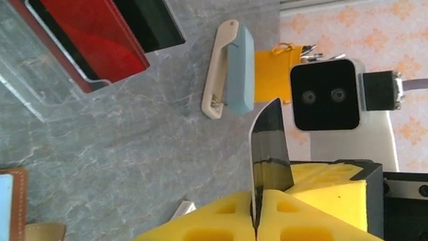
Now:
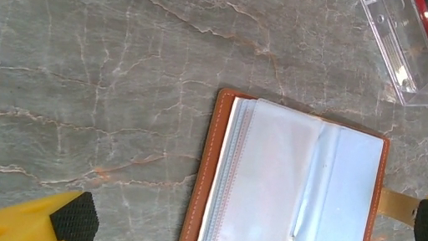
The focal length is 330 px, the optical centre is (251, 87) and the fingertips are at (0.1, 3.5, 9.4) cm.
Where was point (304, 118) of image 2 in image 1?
out of view
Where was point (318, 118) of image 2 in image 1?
out of view
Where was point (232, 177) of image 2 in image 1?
out of view
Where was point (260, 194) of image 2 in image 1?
out of view
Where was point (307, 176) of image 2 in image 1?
out of view
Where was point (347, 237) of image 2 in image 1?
out of view
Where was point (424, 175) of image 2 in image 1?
[94, 184]
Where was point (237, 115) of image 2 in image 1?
out of view
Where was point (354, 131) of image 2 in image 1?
out of view
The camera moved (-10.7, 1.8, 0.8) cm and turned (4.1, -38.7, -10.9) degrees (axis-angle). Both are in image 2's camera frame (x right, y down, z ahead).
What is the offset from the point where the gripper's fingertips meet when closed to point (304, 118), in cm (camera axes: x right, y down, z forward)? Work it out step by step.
Match in image 1: out of view, so can't triangulate
Depth by eye ≈ 22.6 cm
Right of the camera = (x − centre x) × depth / focal length = (304 − 251) × 22.6 / 330 = 3.6 cm
Down from the camera = (y − centre y) × depth / focal length = (118 − 87) × 22.6 / 330 = 2.1 cm
From the fingertips = (right, down, depth) − fingertips = (3.6, 2.1, 22.6) − (0.1, 3.5, 9.4) = (3.5, -1.4, 13.2) cm
Between the fingers? no
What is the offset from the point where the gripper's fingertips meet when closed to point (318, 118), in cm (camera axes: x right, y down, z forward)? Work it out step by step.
Match in image 1: out of view, so can't triangulate
Depth by eye ≈ 23.5 cm
Right of the camera = (x − centre x) × depth / focal length = (318 − 251) × 23.5 / 330 = 4.8 cm
Down from the camera = (y − centre y) × depth / focal length = (118 − 87) × 23.5 / 330 = 2.2 cm
From the fingertips = (right, down, depth) − fingertips = (4.8, 2.2, 23.5) − (0.1, 3.5, 9.4) = (4.7, -1.3, 14.1) cm
Between the fingers? no
